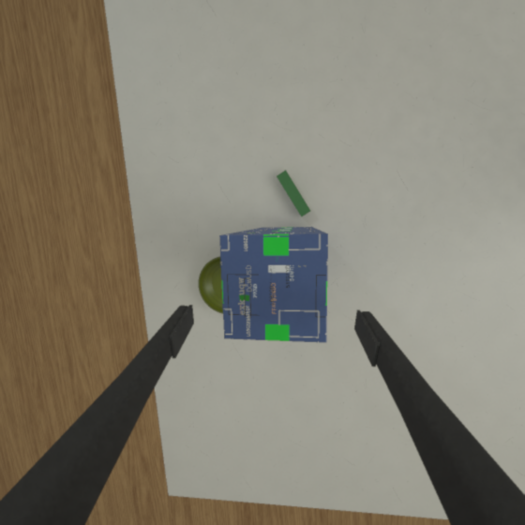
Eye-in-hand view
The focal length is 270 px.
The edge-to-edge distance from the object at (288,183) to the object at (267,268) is 0.5 inches.
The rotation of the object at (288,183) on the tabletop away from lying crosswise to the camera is 57°.
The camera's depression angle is 78°.
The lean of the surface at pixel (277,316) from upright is 90°.
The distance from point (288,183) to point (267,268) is 8.1 inches.
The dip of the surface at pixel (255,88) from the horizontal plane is 0°.
